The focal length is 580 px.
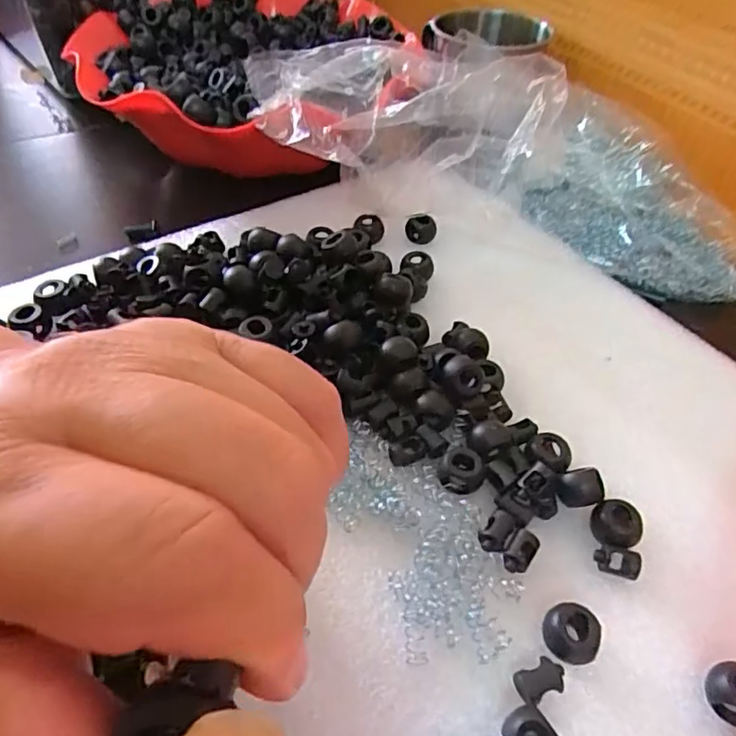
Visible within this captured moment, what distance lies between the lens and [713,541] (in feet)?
0.711

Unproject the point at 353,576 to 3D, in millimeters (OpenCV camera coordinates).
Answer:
(-5, 71, 199)

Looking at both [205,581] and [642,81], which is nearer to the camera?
[205,581]

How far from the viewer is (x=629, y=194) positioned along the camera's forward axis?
341mm

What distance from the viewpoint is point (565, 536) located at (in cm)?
21.3

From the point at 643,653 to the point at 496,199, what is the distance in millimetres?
242

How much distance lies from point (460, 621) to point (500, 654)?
0.015 m

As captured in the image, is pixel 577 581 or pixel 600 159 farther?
pixel 600 159

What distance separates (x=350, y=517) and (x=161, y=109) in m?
0.242

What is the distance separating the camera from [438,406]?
237 millimetres

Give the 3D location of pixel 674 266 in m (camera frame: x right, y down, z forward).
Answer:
(0.174, -0.058, 0.329)

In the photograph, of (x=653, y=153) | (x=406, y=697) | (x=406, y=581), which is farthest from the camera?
(x=653, y=153)

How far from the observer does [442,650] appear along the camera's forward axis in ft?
0.605

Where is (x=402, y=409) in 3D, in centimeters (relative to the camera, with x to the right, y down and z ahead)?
(1.4, 1.7, 23.8)

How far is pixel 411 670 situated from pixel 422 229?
226mm

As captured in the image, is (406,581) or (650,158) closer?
(406,581)

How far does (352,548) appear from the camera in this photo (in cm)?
20.5

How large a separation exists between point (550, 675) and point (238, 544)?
138 mm

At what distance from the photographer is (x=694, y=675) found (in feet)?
0.605

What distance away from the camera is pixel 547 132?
32.7 centimetres

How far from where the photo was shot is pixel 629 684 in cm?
18.1

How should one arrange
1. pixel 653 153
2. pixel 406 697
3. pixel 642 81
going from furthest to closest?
pixel 642 81 > pixel 653 153 > pixel 406 697
